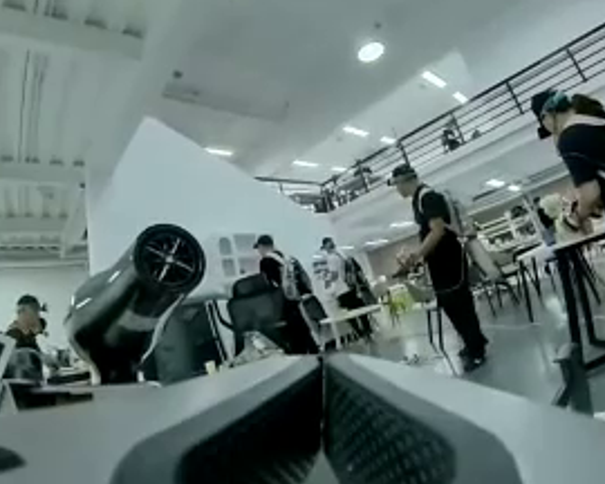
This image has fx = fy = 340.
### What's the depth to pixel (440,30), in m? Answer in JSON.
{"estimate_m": 5.560}

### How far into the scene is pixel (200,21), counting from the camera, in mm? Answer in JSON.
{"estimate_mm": 1522}

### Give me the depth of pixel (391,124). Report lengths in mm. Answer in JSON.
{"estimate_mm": 7502}

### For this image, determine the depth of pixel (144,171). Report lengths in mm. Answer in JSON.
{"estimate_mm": 3525}

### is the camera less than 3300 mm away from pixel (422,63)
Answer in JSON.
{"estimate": false}

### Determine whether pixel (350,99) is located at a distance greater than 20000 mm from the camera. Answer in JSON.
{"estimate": false}

